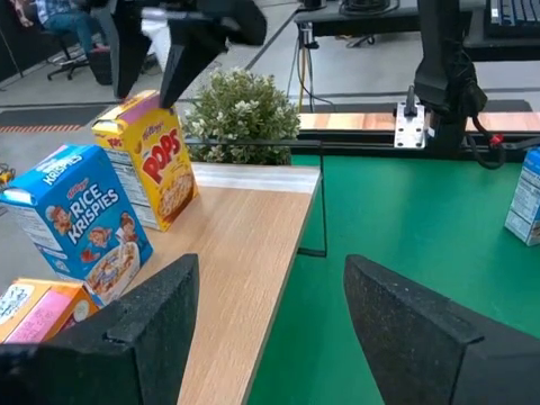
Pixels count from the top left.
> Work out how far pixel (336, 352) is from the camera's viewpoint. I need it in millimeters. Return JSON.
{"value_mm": 404}
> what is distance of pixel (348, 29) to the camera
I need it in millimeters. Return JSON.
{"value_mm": 1010}
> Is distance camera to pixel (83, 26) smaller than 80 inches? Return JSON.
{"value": false}
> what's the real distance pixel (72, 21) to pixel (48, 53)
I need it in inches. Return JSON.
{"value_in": 47.4}
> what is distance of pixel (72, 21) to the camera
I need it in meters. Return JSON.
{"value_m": 3.612}
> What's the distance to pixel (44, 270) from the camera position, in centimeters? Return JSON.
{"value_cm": 175.9}
